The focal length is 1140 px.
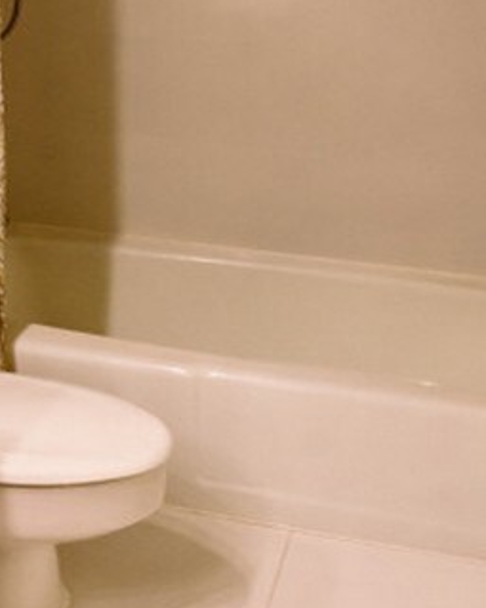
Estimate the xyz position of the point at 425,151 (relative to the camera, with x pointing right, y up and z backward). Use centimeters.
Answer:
(47, 39, -295)

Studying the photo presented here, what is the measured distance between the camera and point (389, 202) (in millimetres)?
3007

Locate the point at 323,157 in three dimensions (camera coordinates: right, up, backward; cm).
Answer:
(21, 39, -301)

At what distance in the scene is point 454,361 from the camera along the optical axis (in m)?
2.95

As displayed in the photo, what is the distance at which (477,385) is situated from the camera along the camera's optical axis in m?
2.91

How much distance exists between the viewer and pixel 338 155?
300cm

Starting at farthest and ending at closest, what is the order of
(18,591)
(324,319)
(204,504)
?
(324,319)
(204,504)
(18,591)

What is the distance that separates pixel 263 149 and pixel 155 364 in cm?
85

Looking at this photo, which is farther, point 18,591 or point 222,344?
point 222,344

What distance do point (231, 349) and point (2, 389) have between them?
102 cm

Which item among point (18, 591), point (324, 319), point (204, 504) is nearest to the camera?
point (18, 591)

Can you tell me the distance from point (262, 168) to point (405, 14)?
21.8 inches

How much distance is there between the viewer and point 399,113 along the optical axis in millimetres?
2925

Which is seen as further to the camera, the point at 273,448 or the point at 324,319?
the point at 324,319

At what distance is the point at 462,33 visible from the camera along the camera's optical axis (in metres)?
2.82

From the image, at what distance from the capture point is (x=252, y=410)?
241 centimetres

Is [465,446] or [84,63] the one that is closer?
[465,446]

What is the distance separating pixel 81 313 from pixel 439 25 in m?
1.21

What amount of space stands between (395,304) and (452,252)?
0.20m

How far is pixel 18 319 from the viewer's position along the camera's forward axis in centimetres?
300

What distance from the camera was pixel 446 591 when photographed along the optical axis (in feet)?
7.65

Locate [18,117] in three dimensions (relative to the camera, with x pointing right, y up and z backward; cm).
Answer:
(-64, 53, -316)

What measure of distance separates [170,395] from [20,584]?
0.53 meters
